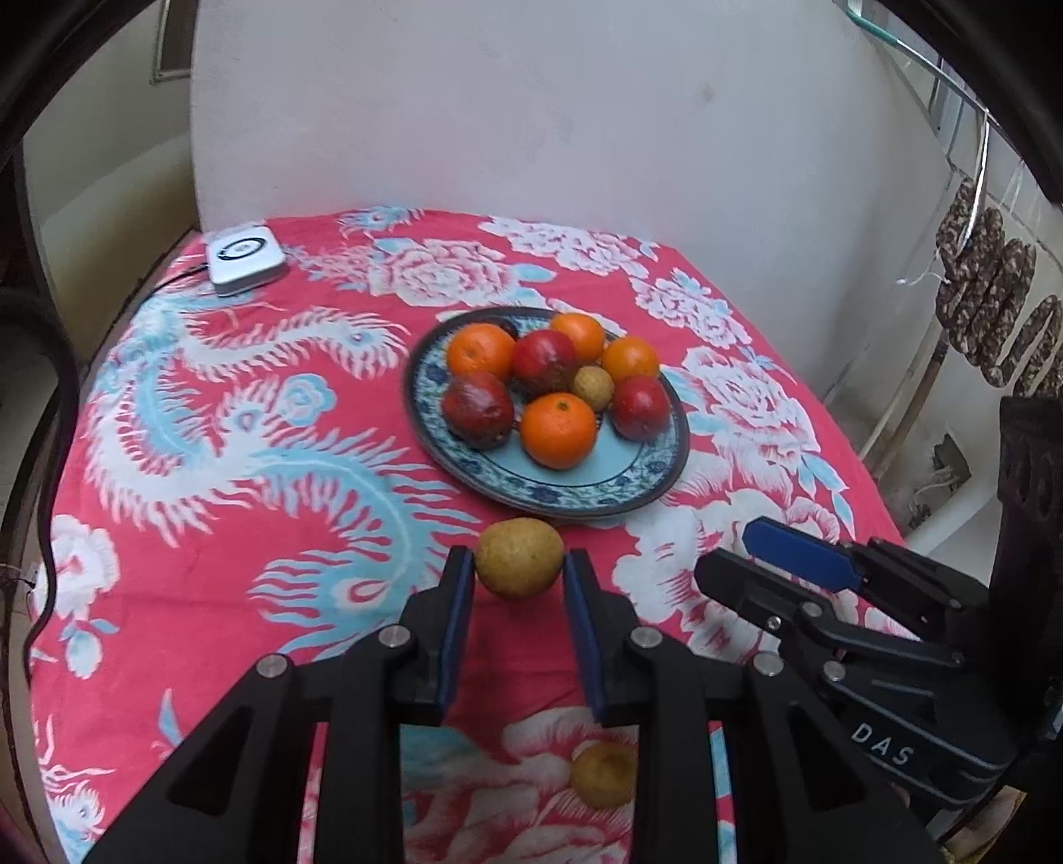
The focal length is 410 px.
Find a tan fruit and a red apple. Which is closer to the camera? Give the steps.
Tan fruit: at (518, 553), depth ≈ 11.2 cm
Red apple: at (640, 412), depth ≈ 18.5 cm
Compare the depths: 11.2 < 18.5
Closer to the camera: tan fruit
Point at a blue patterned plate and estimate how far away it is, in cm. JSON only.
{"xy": [622, 475], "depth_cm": 18.6}
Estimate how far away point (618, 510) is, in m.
0.162
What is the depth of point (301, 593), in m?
0.128
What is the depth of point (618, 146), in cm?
33.1
